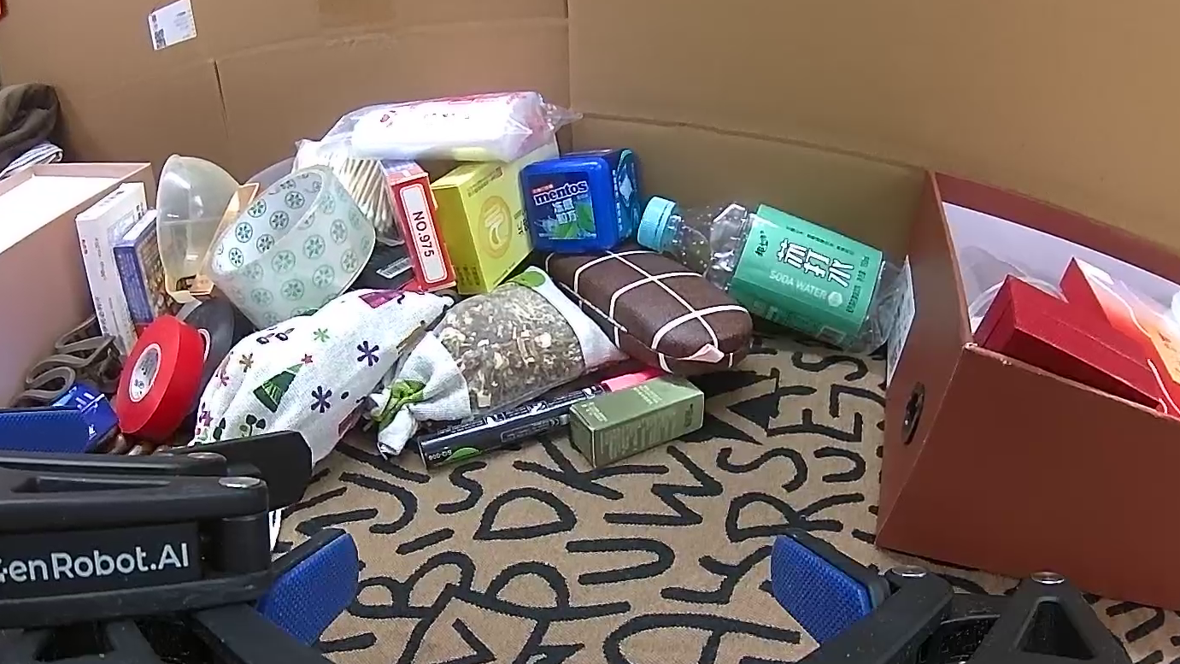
How wide should I open the fingers to get around the blue container?
7.0 cm.
Depth estimate for the blue container, please.
35.7 cm.
How much distance lies between the blue container @ x=581, y=198 and the yellow carton @ x=481, y=218, point to point?
6.0 cm.
